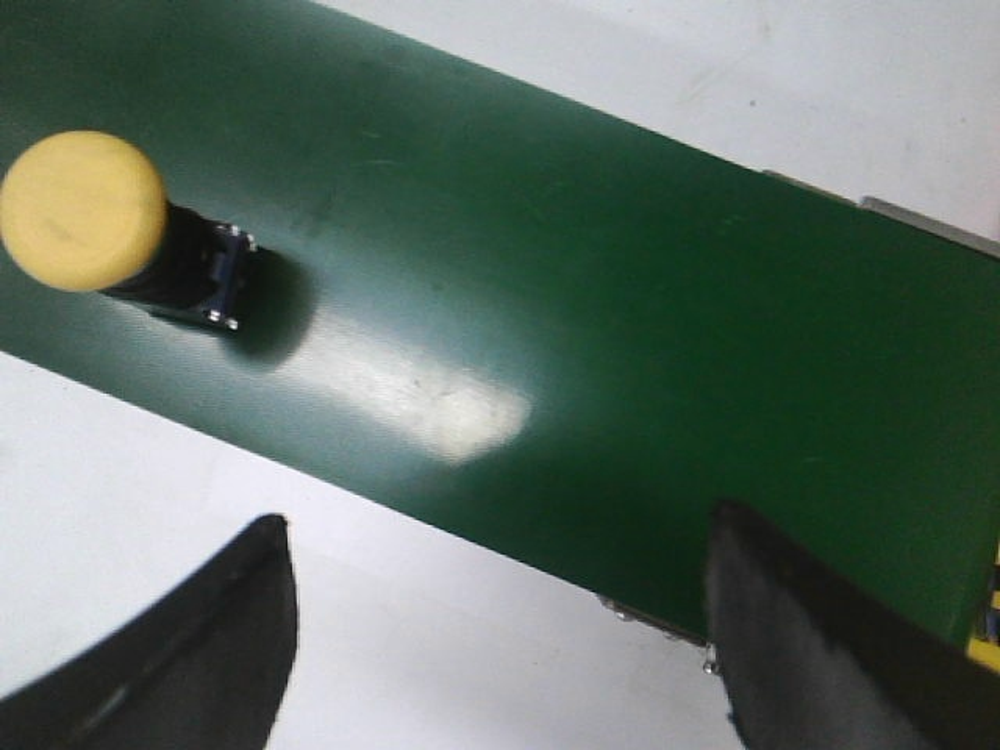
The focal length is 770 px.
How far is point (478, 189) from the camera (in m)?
0.256
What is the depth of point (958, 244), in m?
0.253
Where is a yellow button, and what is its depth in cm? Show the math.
Location: (82, 196)
Endpoints: (83, 132), (83, 289)
Apparent size = 289 - 132 = 157 px
Actual size ≈ 3.7 cm
Distance from the camera = focal length * actual size / apparent size = 770 * 3.7 / 157 = 18.1 cm
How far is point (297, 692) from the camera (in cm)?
30.6
